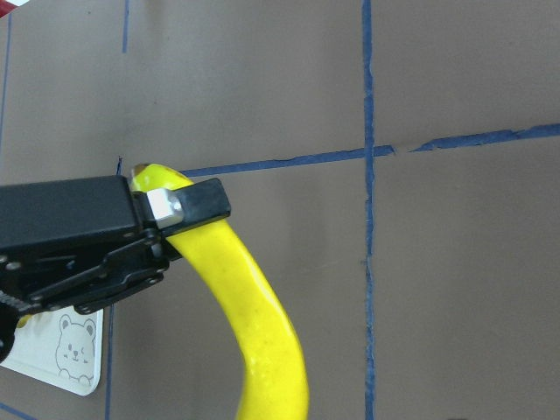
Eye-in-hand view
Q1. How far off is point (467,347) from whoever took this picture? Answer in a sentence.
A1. The camera depth at point (467,347) is 34.4 centimeters.

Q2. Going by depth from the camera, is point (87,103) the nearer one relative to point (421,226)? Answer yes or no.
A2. no

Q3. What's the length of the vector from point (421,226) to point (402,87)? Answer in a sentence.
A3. Measured point to point, point (421,226) and point (402,87) are 13.5 centimeters apart.

